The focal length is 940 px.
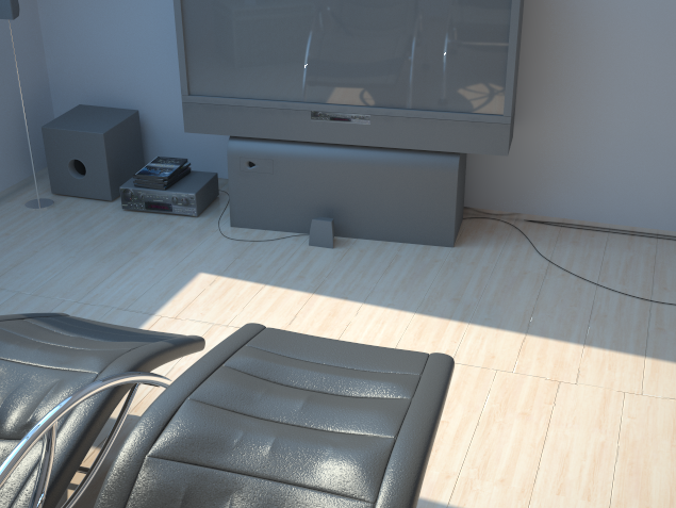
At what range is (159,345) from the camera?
2.99 meters

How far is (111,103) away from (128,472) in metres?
3.97

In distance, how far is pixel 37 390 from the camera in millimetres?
2727

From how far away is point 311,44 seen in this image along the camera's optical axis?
4.67 metres

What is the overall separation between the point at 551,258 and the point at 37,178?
3.14m

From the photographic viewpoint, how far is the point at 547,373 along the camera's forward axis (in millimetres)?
3740

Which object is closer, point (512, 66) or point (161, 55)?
point (512, 66)

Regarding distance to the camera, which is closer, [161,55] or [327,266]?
[327,266]

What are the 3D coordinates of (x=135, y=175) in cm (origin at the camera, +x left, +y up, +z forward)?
(111, 43, 524)

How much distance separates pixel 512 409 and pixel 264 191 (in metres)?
2.03

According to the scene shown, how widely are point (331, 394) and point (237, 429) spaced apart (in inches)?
11.2

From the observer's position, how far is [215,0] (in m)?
4.70

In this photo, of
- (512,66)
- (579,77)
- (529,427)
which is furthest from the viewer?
(579,77)

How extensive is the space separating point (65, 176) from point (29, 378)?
2905mm

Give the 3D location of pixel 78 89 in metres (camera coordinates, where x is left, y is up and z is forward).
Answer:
(1.56, 0.98, 5.79)

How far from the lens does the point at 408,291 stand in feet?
14.5

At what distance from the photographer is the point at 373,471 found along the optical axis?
2.07 meters

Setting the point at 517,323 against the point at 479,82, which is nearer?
the point at 517,323

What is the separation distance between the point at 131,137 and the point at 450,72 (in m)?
2.03

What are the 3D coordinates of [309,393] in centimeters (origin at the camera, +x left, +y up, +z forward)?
(7, -35, 239)

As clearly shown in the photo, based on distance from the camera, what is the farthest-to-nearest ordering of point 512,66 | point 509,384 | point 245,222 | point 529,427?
point 245,222
point 512,66
point 509,384
point 529,427

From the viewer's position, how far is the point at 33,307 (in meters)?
4.29

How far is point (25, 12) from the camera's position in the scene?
18.2 feet
